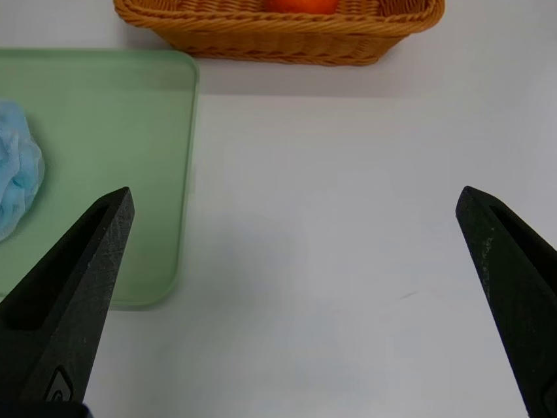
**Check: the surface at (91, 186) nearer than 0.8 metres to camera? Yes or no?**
Yes.

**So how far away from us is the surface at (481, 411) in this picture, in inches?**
13.3

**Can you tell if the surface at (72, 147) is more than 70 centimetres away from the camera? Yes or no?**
No.

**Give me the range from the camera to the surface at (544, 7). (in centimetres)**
49.6

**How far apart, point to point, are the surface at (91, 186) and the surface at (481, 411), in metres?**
0.389

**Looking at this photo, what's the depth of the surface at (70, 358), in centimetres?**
7.6

